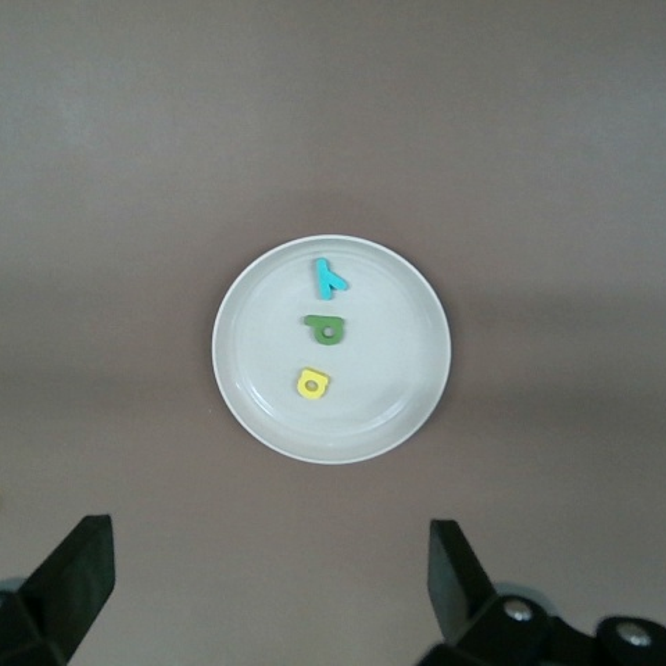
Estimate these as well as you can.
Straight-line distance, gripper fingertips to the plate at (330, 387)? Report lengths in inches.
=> 12.3 in
